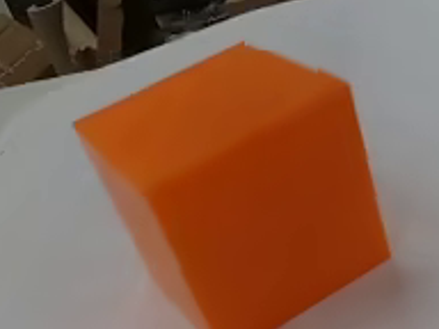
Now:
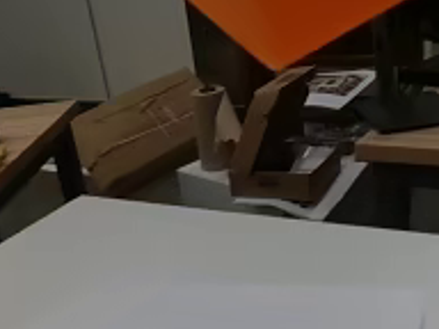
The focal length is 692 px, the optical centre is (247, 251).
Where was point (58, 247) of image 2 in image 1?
out of view
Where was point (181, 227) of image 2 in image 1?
[93, 87]
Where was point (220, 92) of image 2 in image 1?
[58, 2]
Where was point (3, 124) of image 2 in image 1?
out of view
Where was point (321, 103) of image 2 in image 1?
out of view
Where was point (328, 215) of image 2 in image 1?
hidden
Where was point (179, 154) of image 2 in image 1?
hidden
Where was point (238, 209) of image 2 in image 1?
hidden
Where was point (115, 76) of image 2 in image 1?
out of view
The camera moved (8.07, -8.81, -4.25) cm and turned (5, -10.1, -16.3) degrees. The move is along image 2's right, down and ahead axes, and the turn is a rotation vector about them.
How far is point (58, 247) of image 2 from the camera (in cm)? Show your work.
Match in image 1: out of view, so can't triangulate
Depth by eye ≈ 71.3 cm
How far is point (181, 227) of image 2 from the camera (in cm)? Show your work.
Match in image 1: (93, 87)
Lens distortion: small
Corrected for the turn = (93, 87) rotated by (-5, 10.1, 16.3) degrees = (259, 133)
Disparity in y = 133 − 227 = -94 px
Pixels from centre = 133 − 251 = -118 px
Depth = (focal length × move down − pixels from centre × move ahead) / disparity = (692 × (-8.81) − (-118) × (-4.25)) / (-94) = (-6096.52 − 501.5) / (-94) = -6598.02 / (-94) = 70.2 cm
